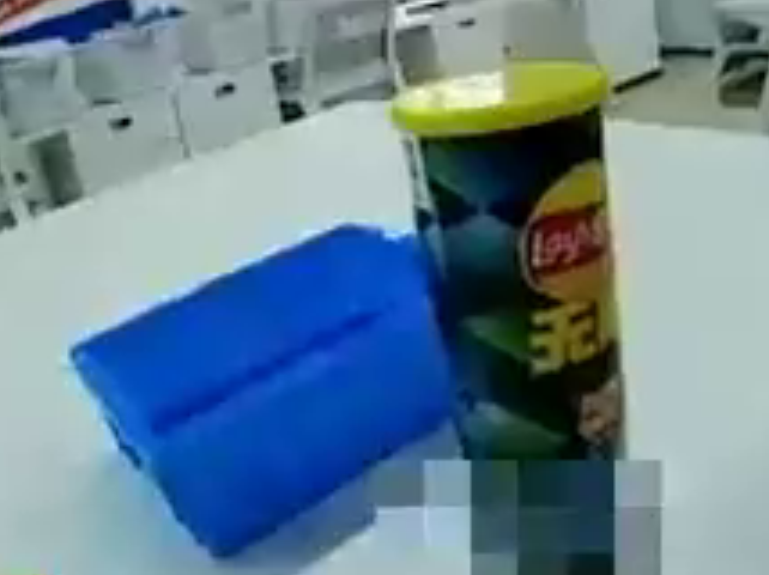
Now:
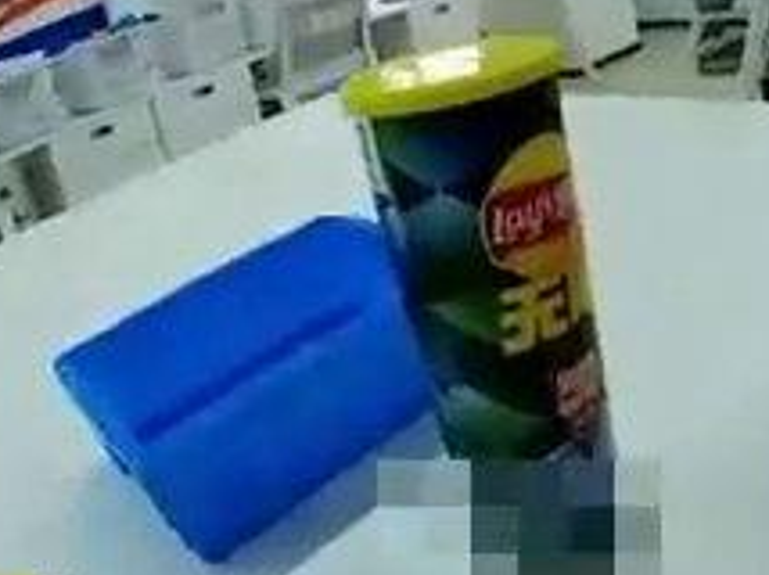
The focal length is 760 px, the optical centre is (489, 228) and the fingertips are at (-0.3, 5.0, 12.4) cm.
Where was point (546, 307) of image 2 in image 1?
[575, 331]
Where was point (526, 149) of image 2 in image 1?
[569, 176]
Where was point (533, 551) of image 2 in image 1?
[536, 555]
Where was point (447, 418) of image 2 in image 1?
[468, 432]
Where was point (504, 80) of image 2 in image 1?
[551, 108]
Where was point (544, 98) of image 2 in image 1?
[587, 127]
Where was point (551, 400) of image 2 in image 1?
[573, 420]
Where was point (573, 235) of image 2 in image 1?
[605, 262]
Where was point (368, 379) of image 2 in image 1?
[389, 388]
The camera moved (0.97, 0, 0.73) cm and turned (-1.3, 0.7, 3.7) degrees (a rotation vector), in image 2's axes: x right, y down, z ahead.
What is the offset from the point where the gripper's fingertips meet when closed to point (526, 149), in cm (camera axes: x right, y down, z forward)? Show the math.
In image 1: (569, 176)
Lens distortion: small
Without the rotation = (569, 176) rotated by (1.3, -0.7, -3.7) degrees = (556, 154)
Shift in x = 556 − 526 = 30 px
Pixels from centre = 556 − 489 = 67 px
Depth = (focal length × move right − pixels from centre × move ahead) ÷ shift = (760 × 0.97 − 67 × 0.73) ÷ 30 = (737.2 − 48.91) ÷ 30 = 688.29 ÷ 30 = 22.9 cm
Right of the camera = (x − centre x) × depth ÷ focal length = (526 − 489) × 22.9 ÷ 760 = 1.1 cm
Down from the camera = (y − centre y) × depth ÷ focal length = (149 − 228) × 22.9 ÷ 760 = -2.4 cm
Offset = (right, down, depth) − fingertips = (1.1, -2.4, 22.9) − (-0.3, 5.0, 12.4) = (1.4, -7.4, 10.5) cm
If I closed now, would that point be between the fingertips? no
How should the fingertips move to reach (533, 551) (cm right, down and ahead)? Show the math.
In image 1: (536, 555)
Lens distortion: too large to triangulate
Depth by eye ≈ 29.7 cm
Right of the camera ≈ 1.8 cm
Down from the camera ≈ 13.5 cm
Offset = (right, down, depth) − fingertips = (1.8, 13.5, 29.7) − (-0.3, 5.0, 12.4) = (2.1, 8.5, 17.3) cm
If I closed now, would that point be between the fingertips? no
